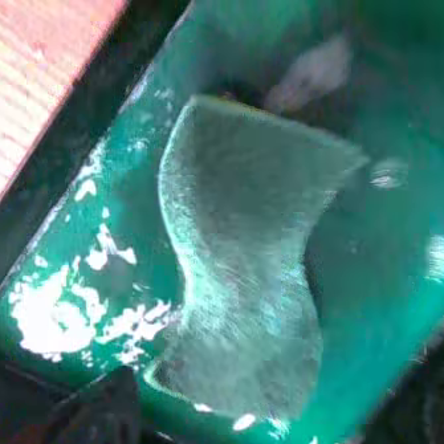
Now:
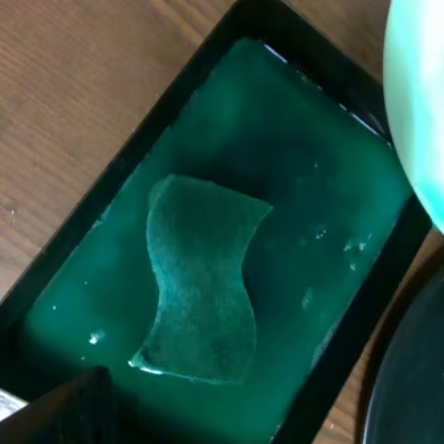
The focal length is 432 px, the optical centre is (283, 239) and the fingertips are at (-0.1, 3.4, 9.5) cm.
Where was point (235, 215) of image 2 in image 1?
[299, 169]
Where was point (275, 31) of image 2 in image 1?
out of view
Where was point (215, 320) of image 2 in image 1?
[259, 333]
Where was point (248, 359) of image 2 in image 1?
[309, 383]
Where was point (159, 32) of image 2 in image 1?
out of view
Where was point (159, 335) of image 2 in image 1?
[183, 347]
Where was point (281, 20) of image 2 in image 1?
out of view
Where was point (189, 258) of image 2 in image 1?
[224, 240]
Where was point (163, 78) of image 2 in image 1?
out of view
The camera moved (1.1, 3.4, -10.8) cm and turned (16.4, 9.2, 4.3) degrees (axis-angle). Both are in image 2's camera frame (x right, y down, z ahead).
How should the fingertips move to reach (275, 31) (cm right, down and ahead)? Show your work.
In image 1: out of view, so can't triangulate
Depth ≈ 28.7 cm
Right of the camera = (x - centre x) × depth / focal length = (275 - 283) × 28.7 / 432 = -0.5 cm
Down from the camera = (y - centre y) × depth / focal length = (31 - 239) × 28.7 / 432 = -13.8 cm
From the fingertips = (right, down, depth) - fingertips = (-0.5, -13.8, 28.7) - (-0.1, 3.4, 9.5) = (-0.4, -17.2, 19.2) cm
Between the fingers? no
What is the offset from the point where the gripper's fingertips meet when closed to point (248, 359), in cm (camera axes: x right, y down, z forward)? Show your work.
In image 1: (309, 383)
Lens distortion: small
Corrected for the turn = (309, 383) rotated by (-16.4, -9.2, -4.3) degrees = (255, 540)
Disparity in y = 540 - 359 = 181 px
Pixels from centre = 540 - 239 = 301 px
Depth = (focal length × move down - pixels from centre × move ahead) / disparity = (432 × 3.4 - 301 × (-10.8)) / 181 = (1468.8 - (-3250.8)) / 181 = 4719.6 / 181 = 26.1 cm
Right of the camera = (x - centre x) × depth / focal length = (248 - 283) × 26.1 / 432 = -2.1 cm
Down from the camera = (y - centre y) × depth / focal length = (359 - 239) × 26.1 / 432 = 7.2 cm
From the fingertips = (right, down, depth) - fingertips = (-2.1, 7.2, 26.1) - (-0.1, 3.4, 9.5) = (-2.0, 3.8, 16.6) cm
Between the fingers? no
